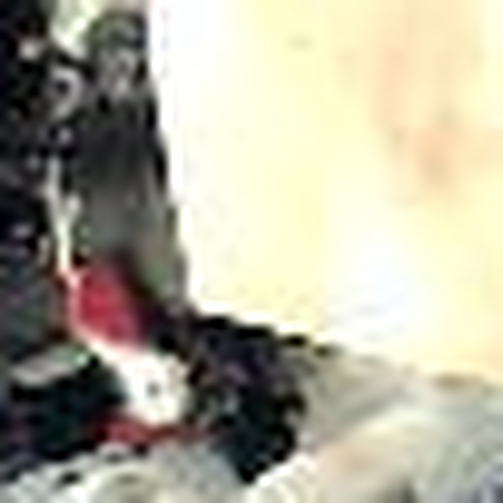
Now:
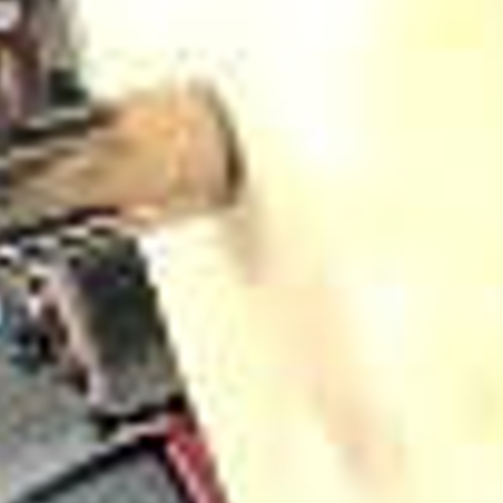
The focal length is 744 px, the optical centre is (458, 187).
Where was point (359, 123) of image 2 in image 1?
out of view
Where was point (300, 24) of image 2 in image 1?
out of view
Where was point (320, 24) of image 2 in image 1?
out of view
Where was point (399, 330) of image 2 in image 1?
out of view
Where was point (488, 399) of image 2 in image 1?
out of view
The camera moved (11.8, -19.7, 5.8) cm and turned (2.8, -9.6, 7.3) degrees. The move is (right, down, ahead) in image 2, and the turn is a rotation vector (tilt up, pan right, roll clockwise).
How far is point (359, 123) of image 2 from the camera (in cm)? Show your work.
In image 1: out of view, so can't triangulate
Estimated depth: about 38.6 cm
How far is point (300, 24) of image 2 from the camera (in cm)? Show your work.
In image 1: out of view, so can't triangulate
Estimated depth: about 40.8 cm
